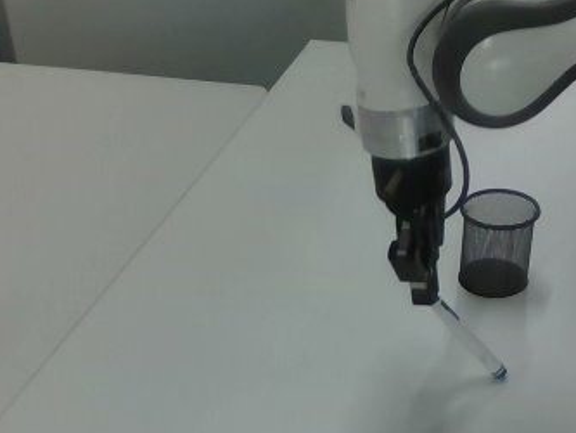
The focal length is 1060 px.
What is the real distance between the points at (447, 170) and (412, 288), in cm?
13.3
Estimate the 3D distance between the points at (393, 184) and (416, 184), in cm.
2.1
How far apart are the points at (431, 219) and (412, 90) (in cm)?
14.2
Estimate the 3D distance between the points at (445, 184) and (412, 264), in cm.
8.0
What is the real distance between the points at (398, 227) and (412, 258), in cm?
3.5
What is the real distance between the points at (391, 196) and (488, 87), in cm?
19.7
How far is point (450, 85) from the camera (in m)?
0.83
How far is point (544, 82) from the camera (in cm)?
81.3
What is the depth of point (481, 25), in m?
0.81
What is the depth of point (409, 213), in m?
1.00
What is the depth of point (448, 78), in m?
0.83
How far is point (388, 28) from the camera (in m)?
0.89
